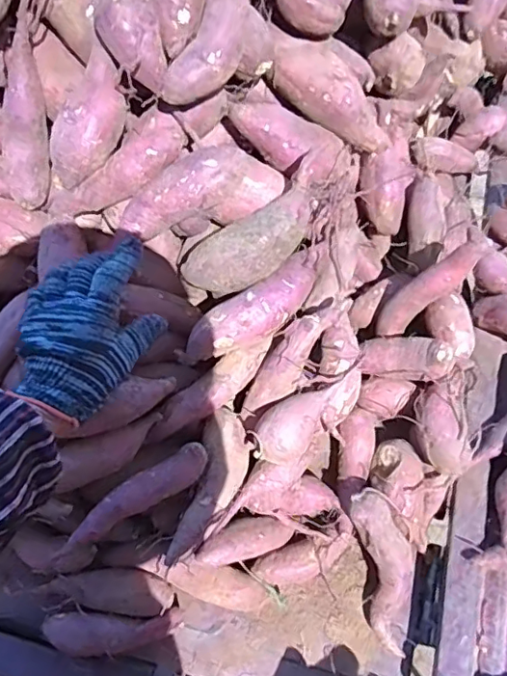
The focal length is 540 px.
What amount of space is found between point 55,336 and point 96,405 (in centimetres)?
6.3

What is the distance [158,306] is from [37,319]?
0.148 metres

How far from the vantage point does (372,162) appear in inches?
25.38

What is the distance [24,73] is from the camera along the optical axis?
52.1 centimetres

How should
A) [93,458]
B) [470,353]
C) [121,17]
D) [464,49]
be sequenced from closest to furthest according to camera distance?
1. [121,17]
2. [93,458]
3. [470,353]
4. [464,49]

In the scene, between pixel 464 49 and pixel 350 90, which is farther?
pixel 464 49

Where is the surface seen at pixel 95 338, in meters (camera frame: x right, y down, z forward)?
(-0.121, 0.001, 0.410)

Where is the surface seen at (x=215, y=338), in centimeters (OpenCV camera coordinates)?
(-3.8, 0.0, 53.1)

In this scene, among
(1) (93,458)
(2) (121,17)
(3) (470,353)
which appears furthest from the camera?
(3) (470,353)

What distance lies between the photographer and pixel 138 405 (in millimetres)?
517

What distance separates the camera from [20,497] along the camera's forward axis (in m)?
0.367

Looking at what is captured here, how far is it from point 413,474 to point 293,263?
248mm

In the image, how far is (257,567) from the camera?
1.811ft

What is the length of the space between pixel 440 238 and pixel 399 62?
19.4 centimetres

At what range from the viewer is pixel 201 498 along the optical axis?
0.527 m

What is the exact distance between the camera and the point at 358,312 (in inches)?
26.04

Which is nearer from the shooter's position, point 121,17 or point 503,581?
point 121,17

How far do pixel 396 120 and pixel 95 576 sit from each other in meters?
0.614

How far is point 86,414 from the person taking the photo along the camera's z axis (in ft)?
1.366

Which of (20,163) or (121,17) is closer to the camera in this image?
(121,17)

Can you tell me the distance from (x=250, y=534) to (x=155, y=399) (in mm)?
165

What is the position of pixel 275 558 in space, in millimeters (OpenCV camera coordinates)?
(22, 228, 552)

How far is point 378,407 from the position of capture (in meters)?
0.608
